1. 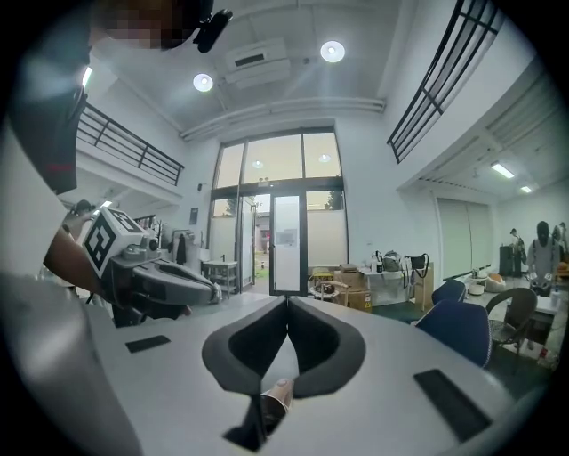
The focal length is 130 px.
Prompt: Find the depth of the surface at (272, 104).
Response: 3.25 m.

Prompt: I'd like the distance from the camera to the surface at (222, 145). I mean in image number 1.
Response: 4.27 m.

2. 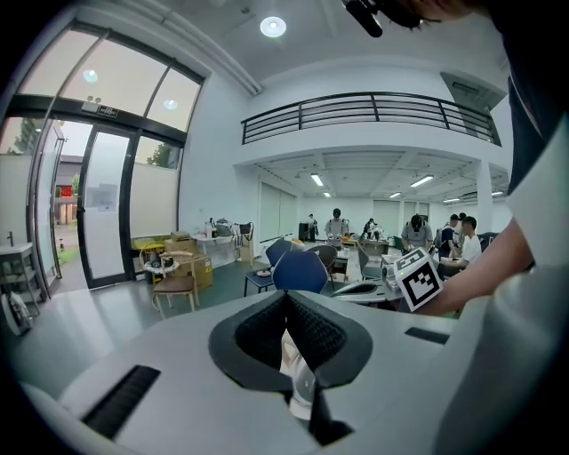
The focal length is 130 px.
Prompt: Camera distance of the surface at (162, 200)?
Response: 2.16 m.

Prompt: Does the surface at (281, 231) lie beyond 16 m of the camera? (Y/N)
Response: N.

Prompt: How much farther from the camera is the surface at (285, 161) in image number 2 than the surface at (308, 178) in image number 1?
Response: 0.55 m.

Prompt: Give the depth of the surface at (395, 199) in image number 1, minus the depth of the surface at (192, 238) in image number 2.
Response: 0.52 m.

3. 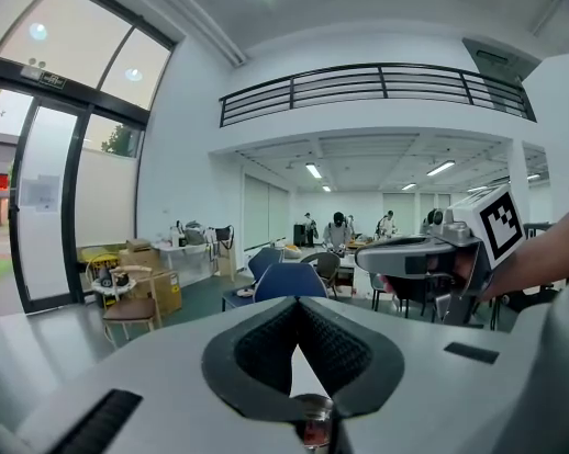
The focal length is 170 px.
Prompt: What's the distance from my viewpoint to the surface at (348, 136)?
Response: 2.96 m.

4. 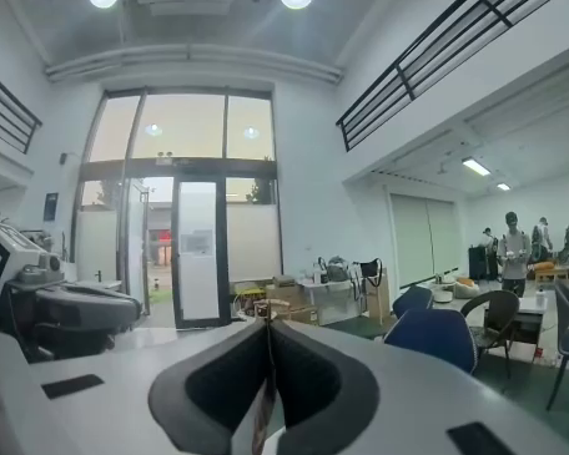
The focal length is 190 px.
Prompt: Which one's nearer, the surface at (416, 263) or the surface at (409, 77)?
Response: The surface at (409, 77).

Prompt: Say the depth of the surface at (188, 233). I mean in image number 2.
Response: 2.26 m.

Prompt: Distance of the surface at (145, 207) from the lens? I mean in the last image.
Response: 3.24 m.

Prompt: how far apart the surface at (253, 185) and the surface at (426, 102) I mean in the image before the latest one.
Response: 5.23 m.

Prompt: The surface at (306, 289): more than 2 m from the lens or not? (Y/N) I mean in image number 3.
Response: N.

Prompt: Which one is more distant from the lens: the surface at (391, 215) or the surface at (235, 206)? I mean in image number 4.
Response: The surface at (391, 215).

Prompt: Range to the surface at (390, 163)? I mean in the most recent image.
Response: 3.75 m.

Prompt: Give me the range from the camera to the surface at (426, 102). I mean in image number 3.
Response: 1.76 m.

